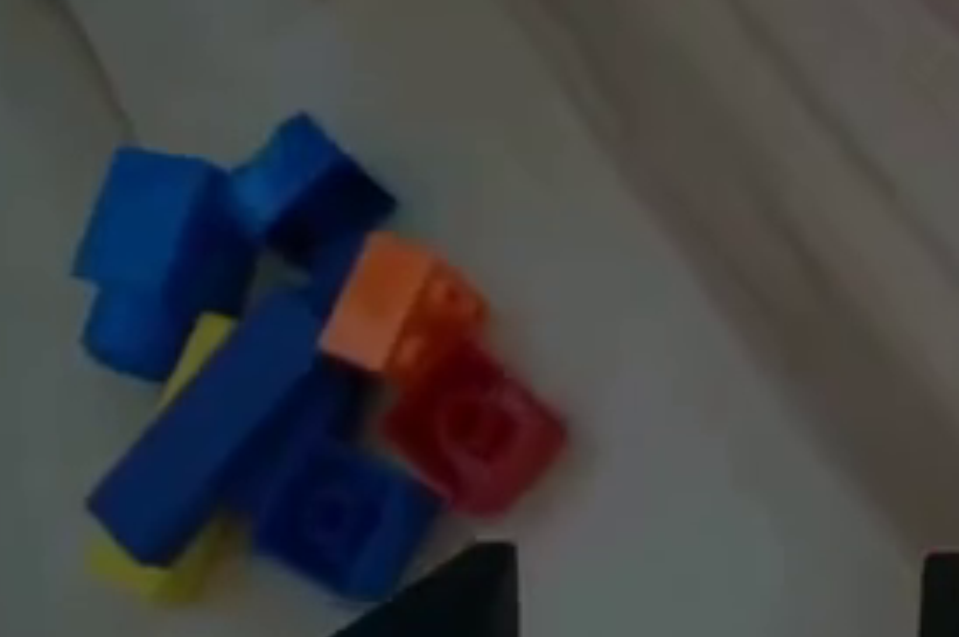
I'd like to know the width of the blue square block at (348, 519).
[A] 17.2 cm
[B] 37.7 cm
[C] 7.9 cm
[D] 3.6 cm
D

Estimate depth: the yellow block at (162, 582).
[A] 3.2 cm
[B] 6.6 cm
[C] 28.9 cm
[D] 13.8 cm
C

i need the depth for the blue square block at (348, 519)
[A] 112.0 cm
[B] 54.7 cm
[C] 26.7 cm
C

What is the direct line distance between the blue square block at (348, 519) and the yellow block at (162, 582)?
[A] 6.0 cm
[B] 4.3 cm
A

